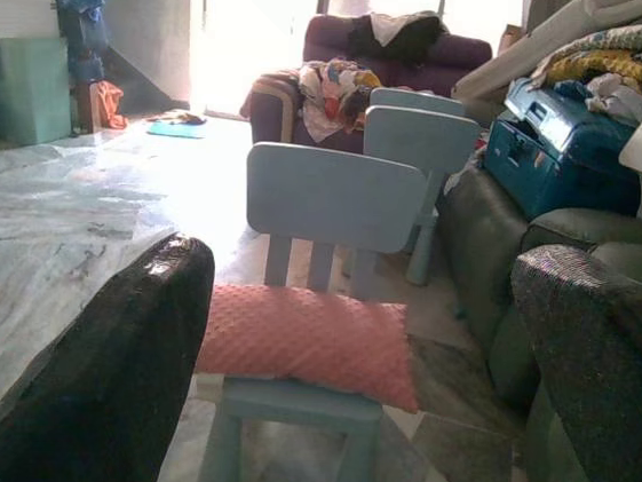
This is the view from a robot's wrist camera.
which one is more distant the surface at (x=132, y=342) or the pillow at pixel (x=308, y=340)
the pillow at pixel (x=308, y=340)
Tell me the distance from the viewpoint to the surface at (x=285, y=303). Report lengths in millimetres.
879 millimetres
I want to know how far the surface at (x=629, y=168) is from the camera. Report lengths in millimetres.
1046 millimetres
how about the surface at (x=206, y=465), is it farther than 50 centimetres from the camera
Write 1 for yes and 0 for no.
1
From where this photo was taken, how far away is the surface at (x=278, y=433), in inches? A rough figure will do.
42 inches
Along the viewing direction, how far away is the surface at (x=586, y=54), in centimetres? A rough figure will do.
130 centimetres
